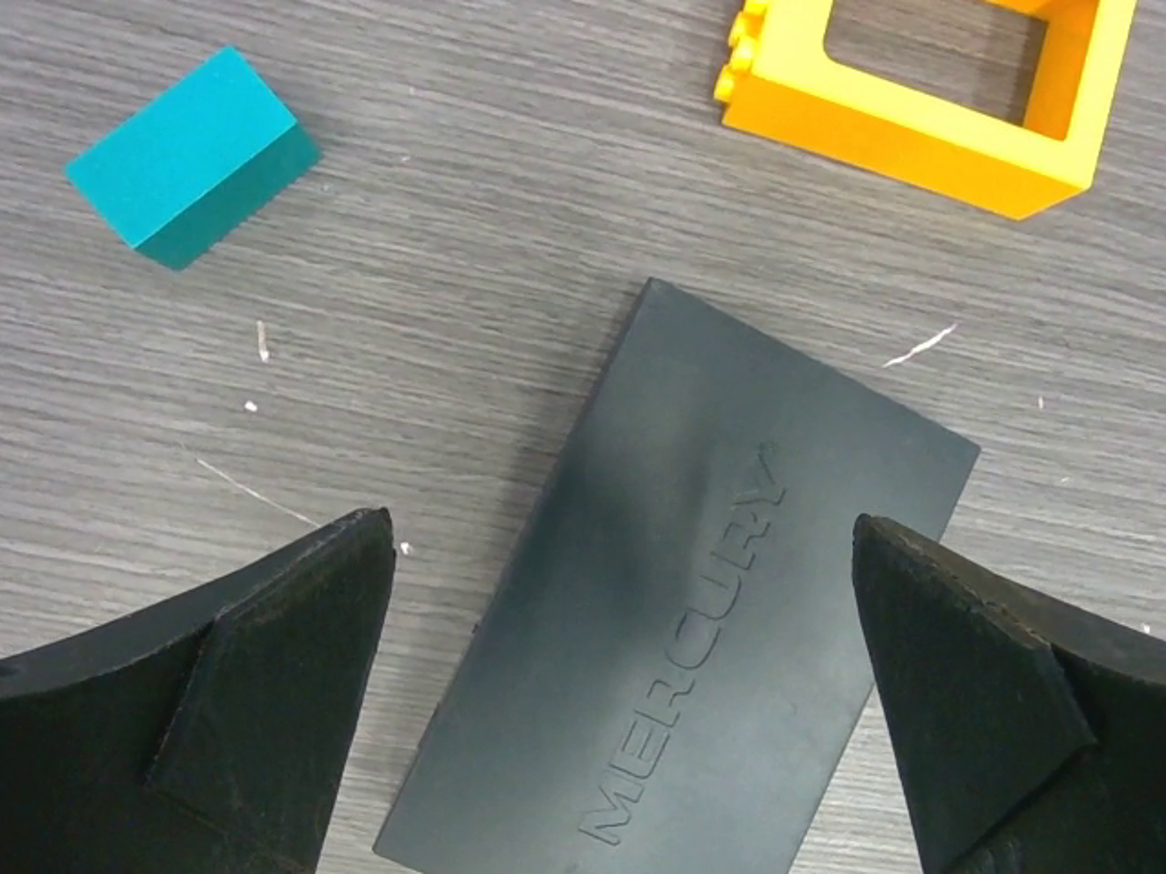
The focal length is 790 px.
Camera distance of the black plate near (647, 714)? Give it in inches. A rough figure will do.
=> around 8 in
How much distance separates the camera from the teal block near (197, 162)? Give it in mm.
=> around 185 mm
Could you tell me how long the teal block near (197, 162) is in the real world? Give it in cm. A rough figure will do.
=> around 5 cm
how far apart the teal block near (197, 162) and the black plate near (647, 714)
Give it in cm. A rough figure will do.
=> around 17 cm
